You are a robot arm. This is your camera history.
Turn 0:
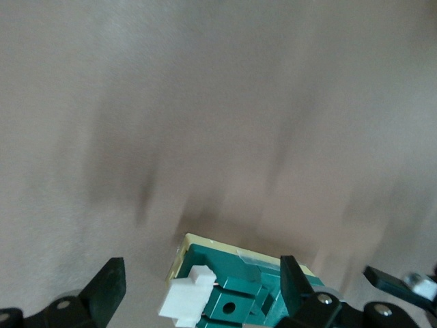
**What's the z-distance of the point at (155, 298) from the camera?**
~0.20 m

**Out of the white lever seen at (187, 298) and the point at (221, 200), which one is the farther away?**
the point at (221, 200)

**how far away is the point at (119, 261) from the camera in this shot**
~0.14 m

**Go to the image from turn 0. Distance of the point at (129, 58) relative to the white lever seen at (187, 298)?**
~0.15 m

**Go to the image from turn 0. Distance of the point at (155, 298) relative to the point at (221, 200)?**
~0.09 m

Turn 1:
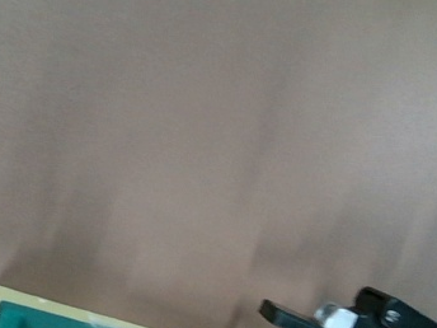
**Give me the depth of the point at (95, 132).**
~0.20 m

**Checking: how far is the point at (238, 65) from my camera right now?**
~0.23 m

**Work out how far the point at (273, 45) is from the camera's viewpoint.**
~0.24 m

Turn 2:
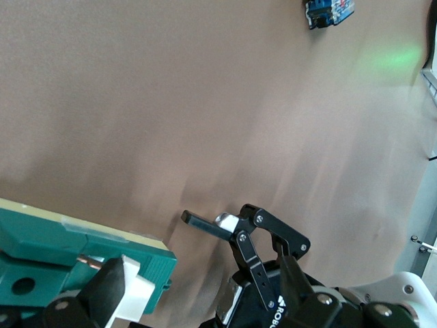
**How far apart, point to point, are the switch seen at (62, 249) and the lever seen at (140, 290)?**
~0.06 m

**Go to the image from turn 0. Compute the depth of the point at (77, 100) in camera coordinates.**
~0.16 m

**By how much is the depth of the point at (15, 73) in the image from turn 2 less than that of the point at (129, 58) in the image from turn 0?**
0.02 m

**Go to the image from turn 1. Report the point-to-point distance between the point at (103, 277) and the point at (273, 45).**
~0.13 m

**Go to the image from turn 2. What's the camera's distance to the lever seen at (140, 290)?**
~0.16 m

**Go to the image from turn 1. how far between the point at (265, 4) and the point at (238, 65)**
~0.03 m

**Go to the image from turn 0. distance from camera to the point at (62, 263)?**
~0.17 m

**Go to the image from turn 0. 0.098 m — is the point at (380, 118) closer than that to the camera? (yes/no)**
no

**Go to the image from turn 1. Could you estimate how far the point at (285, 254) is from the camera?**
~0.26 m

